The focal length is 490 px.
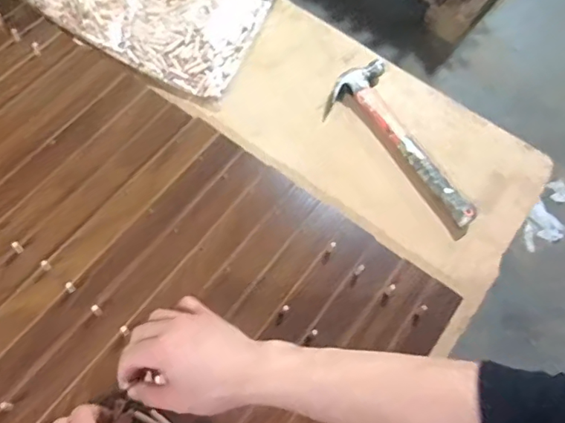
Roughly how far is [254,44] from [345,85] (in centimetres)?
14.6

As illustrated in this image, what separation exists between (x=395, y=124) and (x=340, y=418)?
0.42 m

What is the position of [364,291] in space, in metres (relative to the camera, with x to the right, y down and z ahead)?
(0.091, 0.092, 0.570)

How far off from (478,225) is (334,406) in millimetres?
359

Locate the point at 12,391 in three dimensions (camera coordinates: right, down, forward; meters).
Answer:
(-0.284, 0.190, 0.473)

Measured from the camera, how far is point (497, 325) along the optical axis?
5.405 feet

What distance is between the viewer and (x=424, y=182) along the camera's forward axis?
664 millimetres

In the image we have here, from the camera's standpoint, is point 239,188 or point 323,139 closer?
point 239,188

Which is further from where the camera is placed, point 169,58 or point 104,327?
point 169,58

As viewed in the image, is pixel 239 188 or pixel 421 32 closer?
pixel 239 188

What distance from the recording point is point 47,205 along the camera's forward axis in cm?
55.6

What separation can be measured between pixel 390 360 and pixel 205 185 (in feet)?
1.02

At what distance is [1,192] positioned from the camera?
54.8cm

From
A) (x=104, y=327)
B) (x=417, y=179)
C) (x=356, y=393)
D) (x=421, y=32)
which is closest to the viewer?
(x=356, y=393)

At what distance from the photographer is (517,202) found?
68.0 centimetres

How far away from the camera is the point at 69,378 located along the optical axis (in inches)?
19.47

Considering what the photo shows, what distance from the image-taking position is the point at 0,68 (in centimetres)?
61.0

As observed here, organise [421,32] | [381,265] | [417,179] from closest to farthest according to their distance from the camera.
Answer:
[381,265] → [417,179] → [421,32]

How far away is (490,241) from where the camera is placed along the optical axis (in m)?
0.64

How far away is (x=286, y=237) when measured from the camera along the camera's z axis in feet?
1.90

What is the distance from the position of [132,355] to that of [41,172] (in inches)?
11.00

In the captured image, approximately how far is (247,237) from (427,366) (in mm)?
258

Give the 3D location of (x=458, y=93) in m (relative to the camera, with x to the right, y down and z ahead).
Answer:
(0.655, -0.448, 1.992)
